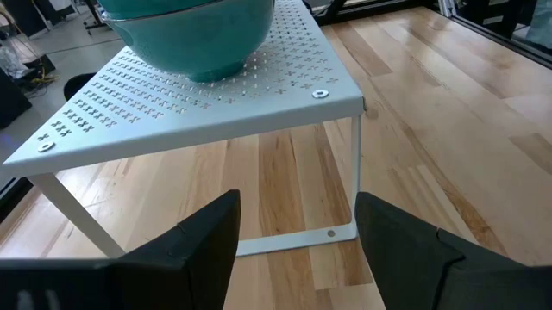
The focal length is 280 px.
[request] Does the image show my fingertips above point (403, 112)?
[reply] no
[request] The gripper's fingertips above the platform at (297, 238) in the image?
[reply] yes
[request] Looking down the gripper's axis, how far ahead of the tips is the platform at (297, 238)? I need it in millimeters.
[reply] 112 mm
